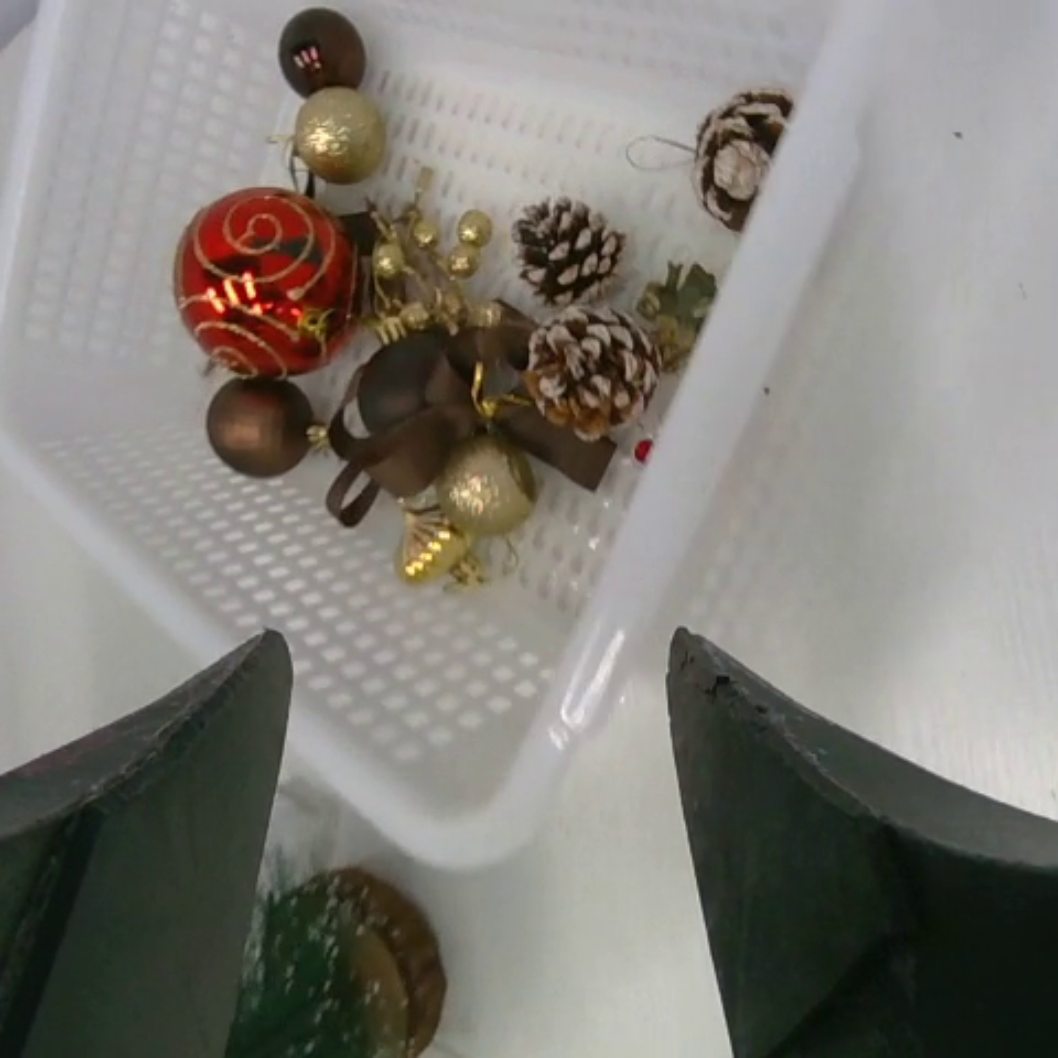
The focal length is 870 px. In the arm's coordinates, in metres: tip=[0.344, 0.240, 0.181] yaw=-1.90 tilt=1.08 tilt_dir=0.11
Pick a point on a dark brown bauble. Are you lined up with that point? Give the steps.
Dark brown bauble: at (318, 45)
Spot straight below the gripper: (801, 622)
Error right in the image ~ -0.179 m
Error up in the image ~ 0.236 m
Image right, in the arm's axes = (cos(yaw), sin(yaw)) = (cos(-1.90), sin(-1.90)) = (-0.323, -0.946)
Image up, in the arm's axes = (-sin(yaw), cos(yaw)) = (0.946, -0.323)
Move = error right * image right + error up * image up = -0.179 * (-0.323, -0.946) + 0.236 * (0.946, -0.323) = (0.281, 0.093) m
New position = tip + move = (0.344, 0.240) + (0.281, 0.093) = (0.625, 0.333) m
Distance to move = sqrt(0.281**2 + 0.093**2) = 0.296 m
Lined up (within 0.02 m)? 0.296 >= 0.02, so no
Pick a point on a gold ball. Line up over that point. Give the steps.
Gold ball: at (338, 137)
Spot straight below the gripper: (801, 622)
Error right in the image ~ -0.170 m
Error up in the image ~ 0.194 m
Image right, in the arm's axes = (cos(yaw), sin(yaw)) = (cos(-1.90), sin(-1.90)) = (-0.323, -0.946)
Image up, in the arm's axes = (-sin(yaw), cos(yaw)) = (0.946, -0.323)
Move = error right * image right + error up * image up = -0.170 * (-0.323, -0.946) + 0.194 * (0.946, -0.323) = (0.238, 0.098) m
New position = tip + move = (0.344, 0.240) + (0.238, 0.098) = (0.582, 0.338) m
Distance to move = sqrt(0.238**2 + 0.098**2) = 0.257 m
Already lined up (within 0.02 m)? 0.257 >= 0.02, so no
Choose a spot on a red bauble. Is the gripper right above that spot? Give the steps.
Red bauble: at (265, 263)
Spot straight below the gripper: (801, 622)
Error right in the image ~ -0.173 m
Error up in the image ~ 0.132 m
Image right, in the arm's axes = (cos(yaw), sin(yaw)) = (cos(-1.90), sin(-1.90)) = (-0.323, -0.946)
Image up, in the arm's axes = (-sin(yaw), cos(yaw)) = (0.946, -0.323)
Move = error right * image right + error up * image up = -0.173 * (-0.323, -0.946) + 0.132 * (0.946, -0.323) = (0.181, 0.121) m
New position = tip + move = (0.344, 0.240) + (0.181, 0.121) = (0.525, 0.361) m
Distance to move = sqrt(0.181**2 + 0.121**2) = 0.218 m
Lined up (within 0.02 m)? 0.218 >= 0.02, so no
